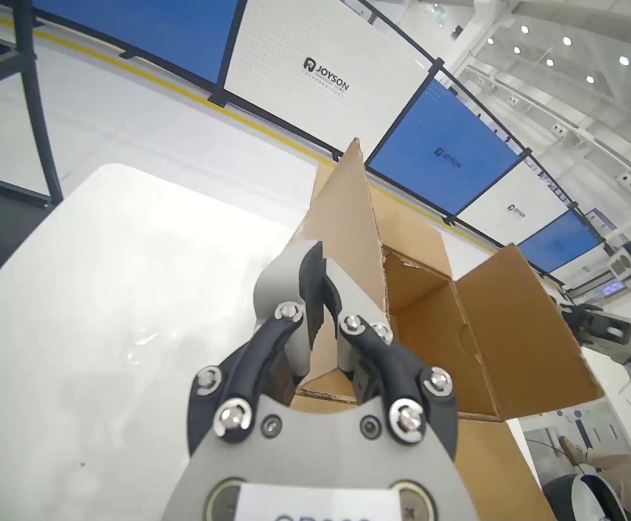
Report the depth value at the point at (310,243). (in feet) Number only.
0.4
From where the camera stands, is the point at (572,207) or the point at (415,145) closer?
point at (415,145)
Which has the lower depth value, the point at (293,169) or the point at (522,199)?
point at (293,169)
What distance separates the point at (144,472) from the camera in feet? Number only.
0.7
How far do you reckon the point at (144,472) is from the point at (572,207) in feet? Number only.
15.1
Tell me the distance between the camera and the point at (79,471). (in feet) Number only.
0.6
